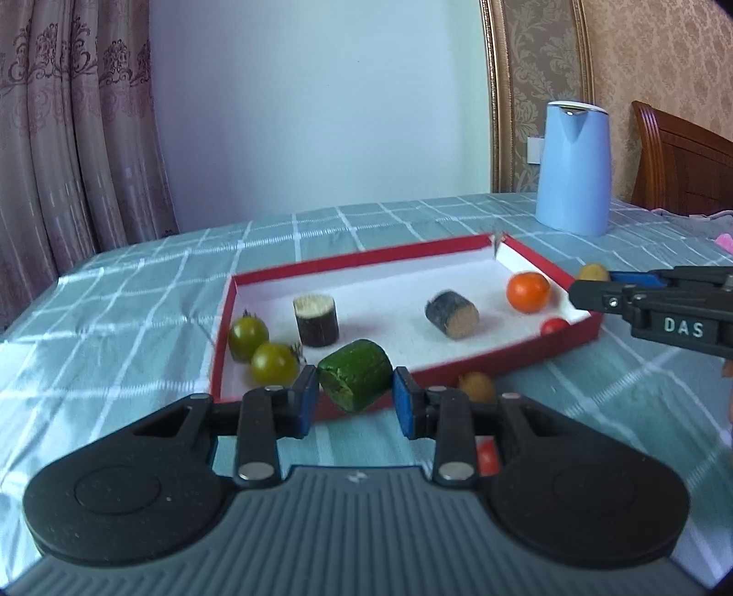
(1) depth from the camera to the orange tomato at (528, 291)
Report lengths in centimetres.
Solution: That's 28.7 cm.
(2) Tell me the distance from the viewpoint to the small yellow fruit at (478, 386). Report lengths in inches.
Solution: Estimated at 7.9 in.
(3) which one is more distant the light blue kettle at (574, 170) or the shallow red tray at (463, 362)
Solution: Looks like the light blue kettle.
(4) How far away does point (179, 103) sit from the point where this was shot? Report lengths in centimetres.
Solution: 103.5 cm or so.
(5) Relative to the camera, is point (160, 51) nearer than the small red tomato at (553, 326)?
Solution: no
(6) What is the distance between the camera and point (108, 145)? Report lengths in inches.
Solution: Somewhere near 34.7 in.
